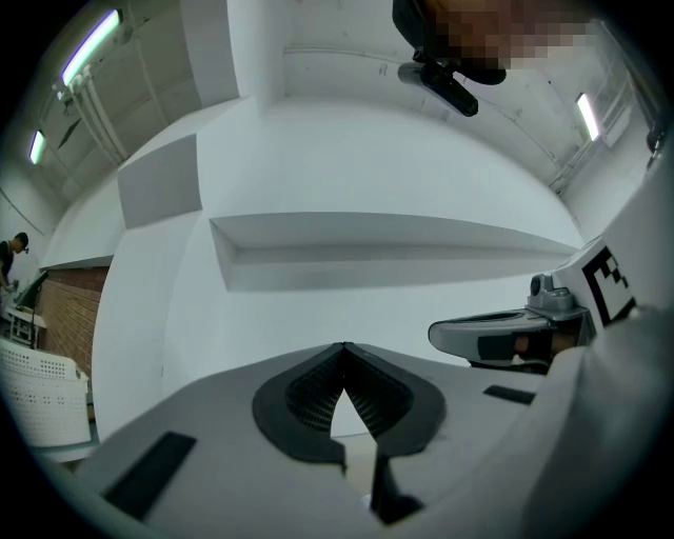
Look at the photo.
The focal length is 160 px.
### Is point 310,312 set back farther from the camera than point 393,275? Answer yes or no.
No.

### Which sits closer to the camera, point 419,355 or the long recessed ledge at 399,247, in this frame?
point 419,355

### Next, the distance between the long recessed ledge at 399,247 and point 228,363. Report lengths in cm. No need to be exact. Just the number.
63

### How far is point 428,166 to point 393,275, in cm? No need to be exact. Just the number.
40

